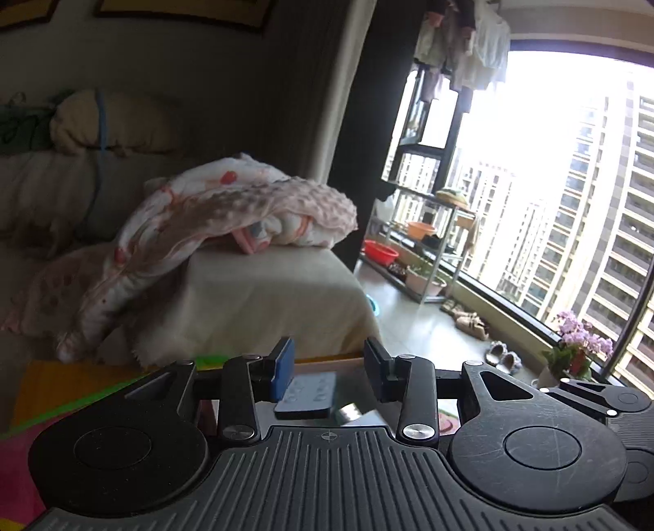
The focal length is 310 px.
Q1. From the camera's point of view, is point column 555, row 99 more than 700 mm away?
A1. yes

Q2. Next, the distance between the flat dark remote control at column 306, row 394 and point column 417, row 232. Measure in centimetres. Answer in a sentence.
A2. Point column 417, row 232 lies at a distance from the flat dark remote control at column 306, row 394 of about 214.4 cm.

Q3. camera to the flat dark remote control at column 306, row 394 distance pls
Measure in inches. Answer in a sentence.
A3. From where the picture was taken, the flat dark remote control at column 306, row 394 is about 12.0 in away.

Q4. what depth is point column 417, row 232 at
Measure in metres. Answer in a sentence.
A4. The depth of point column 417, row 232 is 2.283 m.

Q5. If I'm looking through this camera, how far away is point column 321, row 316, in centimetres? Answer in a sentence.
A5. The distance between the lens and point column 321, row 316 is 41.8 cm.

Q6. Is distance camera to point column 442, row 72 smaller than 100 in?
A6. yes

